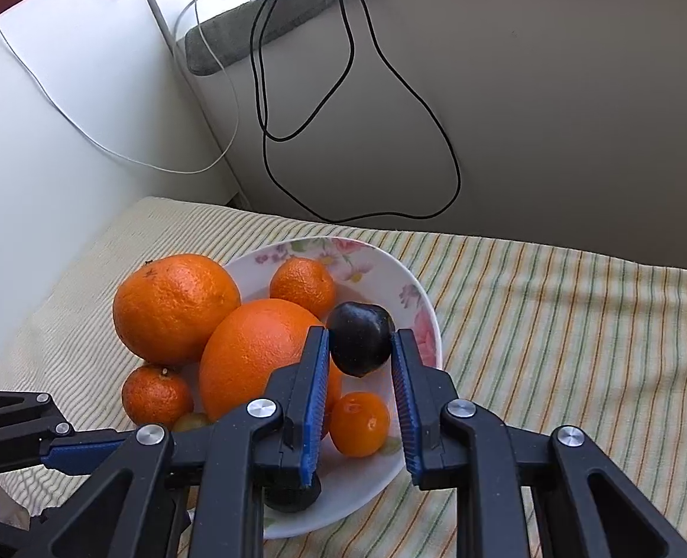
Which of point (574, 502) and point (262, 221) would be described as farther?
point (262, 221)

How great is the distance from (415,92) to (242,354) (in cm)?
33.3

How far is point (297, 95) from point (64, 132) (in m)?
0.350

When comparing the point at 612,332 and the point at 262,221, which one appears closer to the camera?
the point at 612,332

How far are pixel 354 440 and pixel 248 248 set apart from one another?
0.214 meters

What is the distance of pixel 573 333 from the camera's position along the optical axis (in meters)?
0.160

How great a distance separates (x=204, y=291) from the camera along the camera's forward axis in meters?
0.169

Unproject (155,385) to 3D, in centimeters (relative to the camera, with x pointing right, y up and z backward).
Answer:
(-9.3, -5.4, -15.8)

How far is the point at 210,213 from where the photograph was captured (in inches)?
14.69

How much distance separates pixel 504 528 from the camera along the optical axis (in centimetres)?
4.6

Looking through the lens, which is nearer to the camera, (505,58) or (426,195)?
(505,58)

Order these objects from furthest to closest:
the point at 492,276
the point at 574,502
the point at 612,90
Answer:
the point at 612,90 > the point at 492,276 > the point at 574,502

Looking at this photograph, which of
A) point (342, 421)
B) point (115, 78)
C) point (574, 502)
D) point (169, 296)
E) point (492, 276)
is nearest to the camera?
point (574, 502)

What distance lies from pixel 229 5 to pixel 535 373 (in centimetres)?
64.5

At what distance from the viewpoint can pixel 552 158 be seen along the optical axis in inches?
12.74

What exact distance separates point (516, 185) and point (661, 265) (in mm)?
225

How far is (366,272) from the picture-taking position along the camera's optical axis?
0.203m

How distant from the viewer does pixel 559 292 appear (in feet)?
0.581

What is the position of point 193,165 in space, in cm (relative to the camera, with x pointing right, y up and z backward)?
(-26.6, 19.5, -57.8)

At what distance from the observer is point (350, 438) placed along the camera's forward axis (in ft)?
0.425

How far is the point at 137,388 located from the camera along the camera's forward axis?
0.509ft

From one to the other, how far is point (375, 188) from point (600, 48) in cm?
34.2

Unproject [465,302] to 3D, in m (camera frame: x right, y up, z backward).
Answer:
(0.069, -0.014, -0.199)
